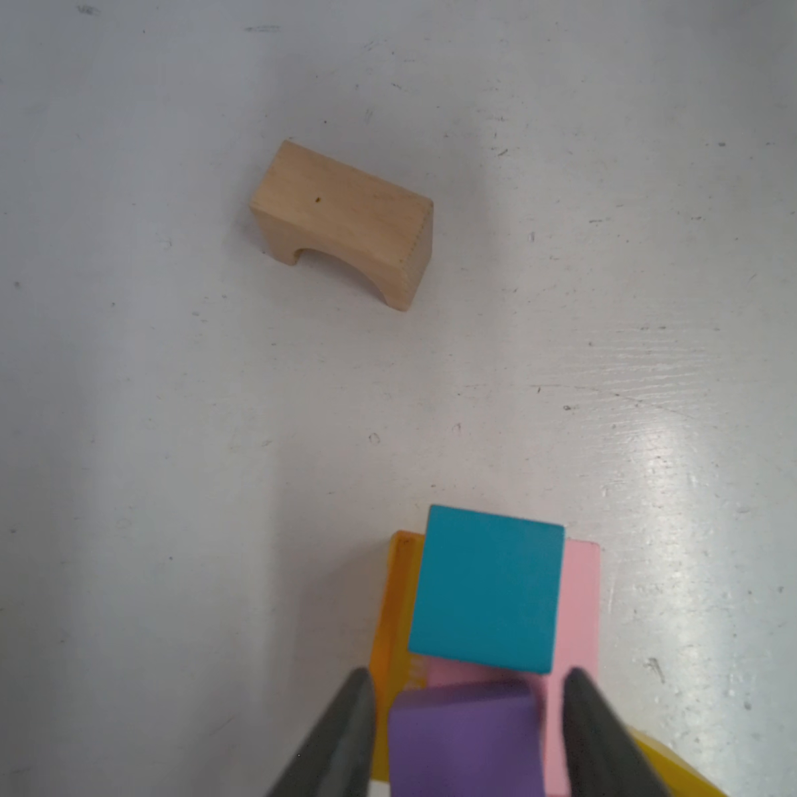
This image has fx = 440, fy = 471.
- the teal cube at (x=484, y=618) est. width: 0.03 m
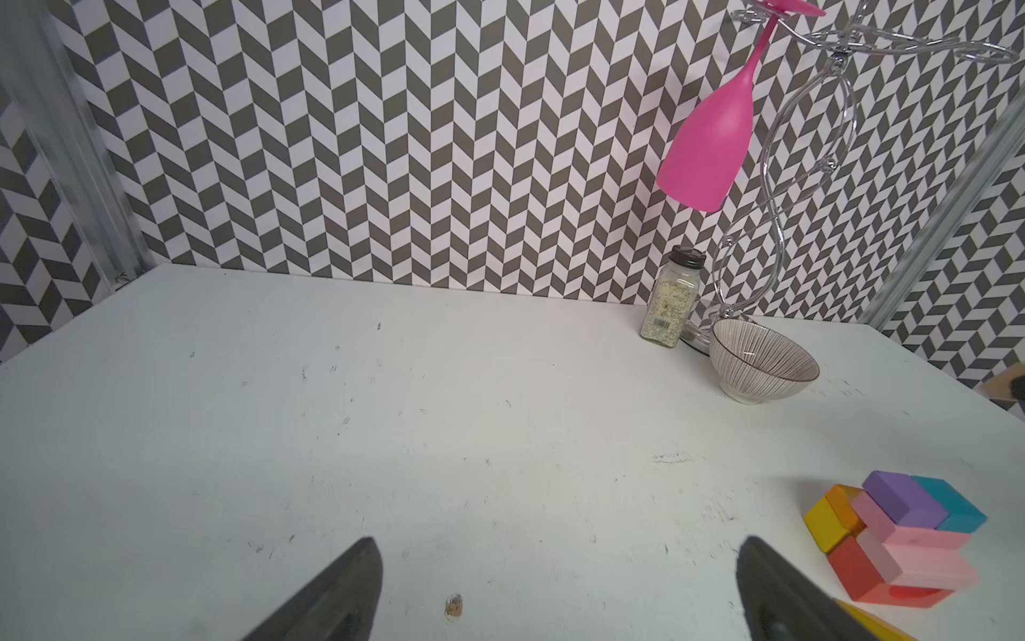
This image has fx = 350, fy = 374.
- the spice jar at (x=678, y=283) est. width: 0.05 m
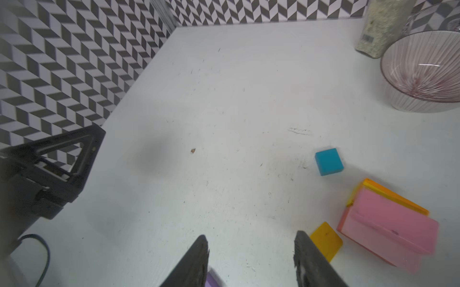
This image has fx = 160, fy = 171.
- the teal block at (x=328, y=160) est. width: 0.03 m
